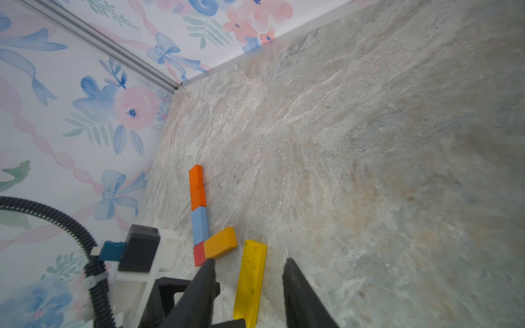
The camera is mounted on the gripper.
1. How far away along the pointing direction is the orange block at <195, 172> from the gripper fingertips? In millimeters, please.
Approximately 273 millimetres
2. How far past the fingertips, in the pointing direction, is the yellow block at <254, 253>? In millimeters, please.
Approximately 104 millimetres
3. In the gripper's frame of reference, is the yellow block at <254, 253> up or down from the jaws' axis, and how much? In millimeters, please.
Down by 118 millimetres
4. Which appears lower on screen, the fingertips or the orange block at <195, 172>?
The fingertips
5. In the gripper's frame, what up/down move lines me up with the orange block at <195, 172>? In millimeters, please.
Down by 99 millimetres
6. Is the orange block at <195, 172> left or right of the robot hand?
Left
